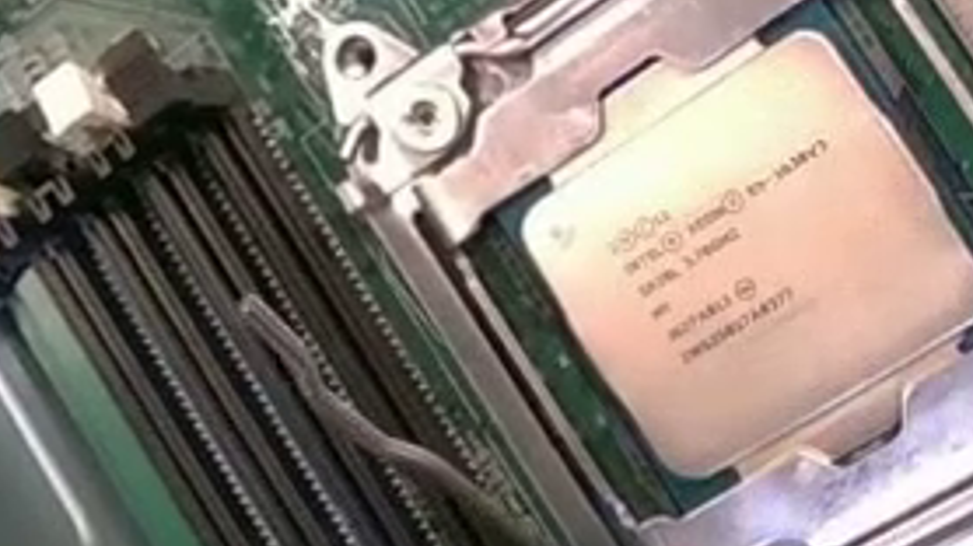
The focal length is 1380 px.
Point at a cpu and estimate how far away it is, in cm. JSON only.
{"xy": [754, 257], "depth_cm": 15.7}
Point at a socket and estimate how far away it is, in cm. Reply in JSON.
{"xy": [404, 148], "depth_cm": 17.0}
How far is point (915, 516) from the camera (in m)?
0.156
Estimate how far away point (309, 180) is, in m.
0.179
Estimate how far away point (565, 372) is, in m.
0.167
